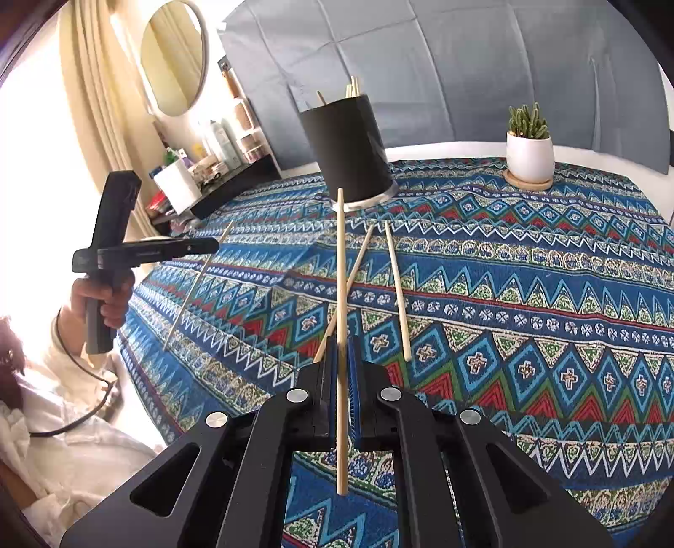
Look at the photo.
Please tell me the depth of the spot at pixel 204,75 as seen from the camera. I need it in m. About 0.634 m from the camera.
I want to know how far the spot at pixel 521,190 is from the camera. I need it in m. I'd say 0.278 m.
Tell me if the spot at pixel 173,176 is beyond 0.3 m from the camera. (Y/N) Y
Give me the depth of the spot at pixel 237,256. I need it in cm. Around 40.0 cm.
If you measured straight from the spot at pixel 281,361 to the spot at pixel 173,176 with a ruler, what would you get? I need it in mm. Around 701 mm, point to point.
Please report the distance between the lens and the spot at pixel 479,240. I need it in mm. About 234 mm from the camera.
